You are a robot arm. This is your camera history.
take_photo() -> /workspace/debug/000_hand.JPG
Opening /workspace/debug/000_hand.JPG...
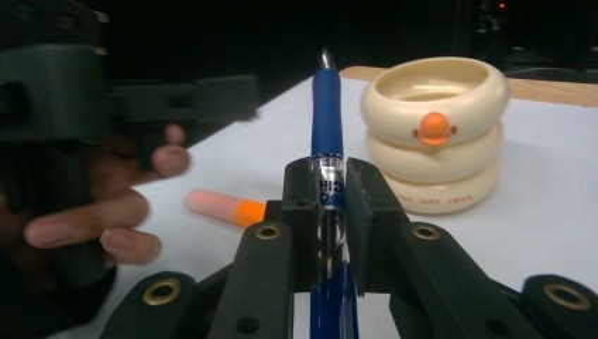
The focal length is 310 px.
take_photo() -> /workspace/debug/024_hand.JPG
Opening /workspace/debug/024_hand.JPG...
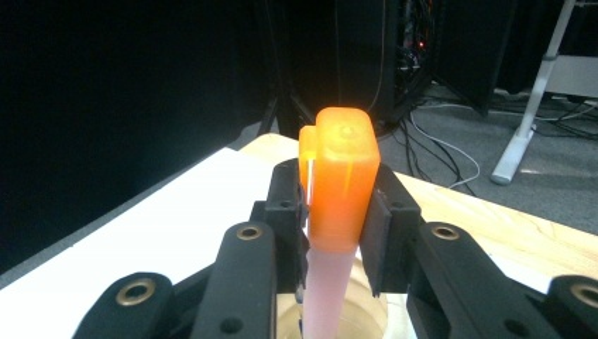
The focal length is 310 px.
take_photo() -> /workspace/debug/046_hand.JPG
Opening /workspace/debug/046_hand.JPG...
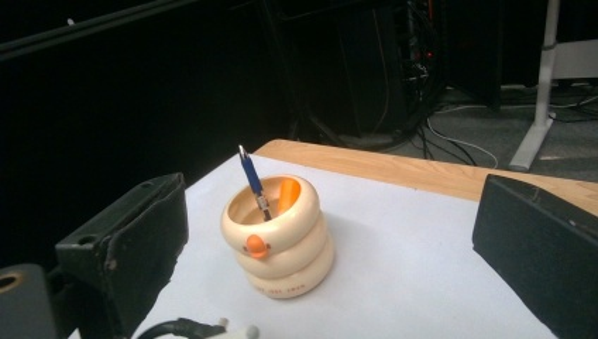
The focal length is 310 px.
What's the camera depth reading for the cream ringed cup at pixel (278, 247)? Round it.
Looks like 11 inches.
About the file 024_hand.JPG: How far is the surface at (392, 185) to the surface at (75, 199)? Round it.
Roughly 45 inches.
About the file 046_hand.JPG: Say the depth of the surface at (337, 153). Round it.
Roughly 23 inches from the viewpoint.
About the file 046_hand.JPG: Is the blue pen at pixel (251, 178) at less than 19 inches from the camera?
yep
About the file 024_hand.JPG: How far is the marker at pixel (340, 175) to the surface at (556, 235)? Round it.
Around 14 inches.
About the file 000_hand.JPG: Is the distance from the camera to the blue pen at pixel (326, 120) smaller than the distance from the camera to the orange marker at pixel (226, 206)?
yep
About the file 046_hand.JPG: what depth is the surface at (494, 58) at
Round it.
54 inches, roughly.
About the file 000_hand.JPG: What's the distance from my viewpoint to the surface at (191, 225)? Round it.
I'd estimate 13 inches.
